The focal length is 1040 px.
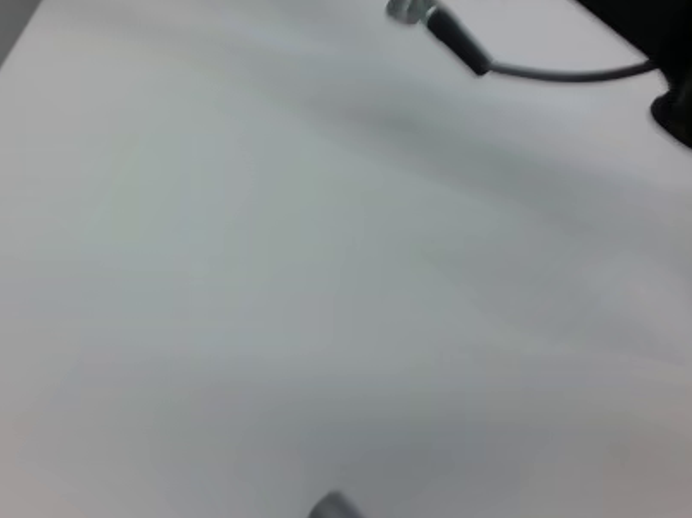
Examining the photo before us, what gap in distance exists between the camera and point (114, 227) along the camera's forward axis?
36.2cm

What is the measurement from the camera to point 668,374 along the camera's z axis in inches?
14.58

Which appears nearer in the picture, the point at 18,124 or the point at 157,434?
the point at 157,434

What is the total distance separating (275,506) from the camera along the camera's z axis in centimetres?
29.8

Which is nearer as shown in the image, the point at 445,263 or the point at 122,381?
the point at 122,381

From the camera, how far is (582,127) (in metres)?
0.47

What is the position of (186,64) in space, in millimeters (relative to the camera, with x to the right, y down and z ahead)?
(-68, -83, 438)

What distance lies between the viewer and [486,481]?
321 millimetres

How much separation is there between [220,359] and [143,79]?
148 mm

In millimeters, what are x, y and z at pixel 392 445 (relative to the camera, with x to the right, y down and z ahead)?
(14, 57, 323)

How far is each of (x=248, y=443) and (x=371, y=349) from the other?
58mm

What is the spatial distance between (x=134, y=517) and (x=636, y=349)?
0.19 meters

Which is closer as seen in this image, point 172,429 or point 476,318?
point 172,429

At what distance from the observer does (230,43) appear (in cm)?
45.7

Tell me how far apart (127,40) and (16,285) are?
14.9cm

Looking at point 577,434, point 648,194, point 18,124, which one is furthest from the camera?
point 648,194

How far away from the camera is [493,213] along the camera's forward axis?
41.3 cm

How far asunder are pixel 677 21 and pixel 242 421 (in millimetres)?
167

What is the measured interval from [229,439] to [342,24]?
243mm

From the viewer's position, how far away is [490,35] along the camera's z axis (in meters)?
0.51

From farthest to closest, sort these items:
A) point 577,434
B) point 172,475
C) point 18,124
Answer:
point 18,124 > point 577,434 > point 172,475

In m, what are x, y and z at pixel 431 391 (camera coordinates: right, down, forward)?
(0.028, 0.043, 0.341)

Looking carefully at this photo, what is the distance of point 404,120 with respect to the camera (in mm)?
444
